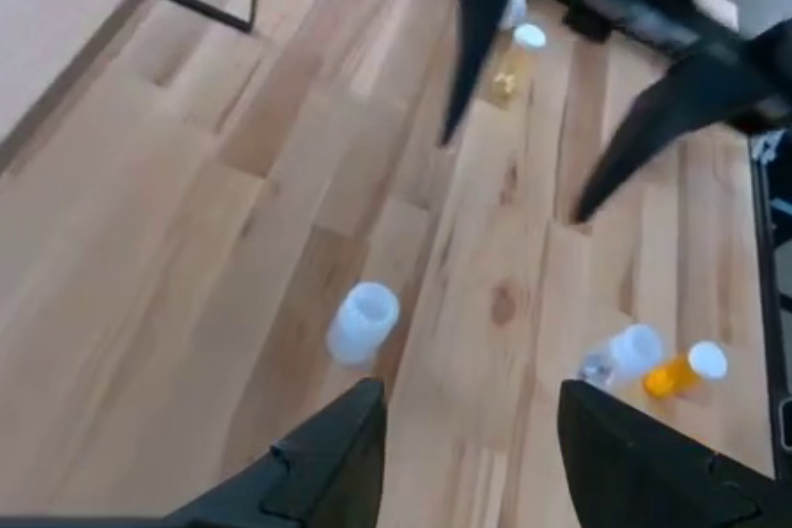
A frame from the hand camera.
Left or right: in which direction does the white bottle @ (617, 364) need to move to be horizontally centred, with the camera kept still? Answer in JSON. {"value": "left"}
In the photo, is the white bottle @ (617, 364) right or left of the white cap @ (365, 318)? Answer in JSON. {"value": "right"}
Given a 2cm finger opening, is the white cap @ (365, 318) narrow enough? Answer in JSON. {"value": false}
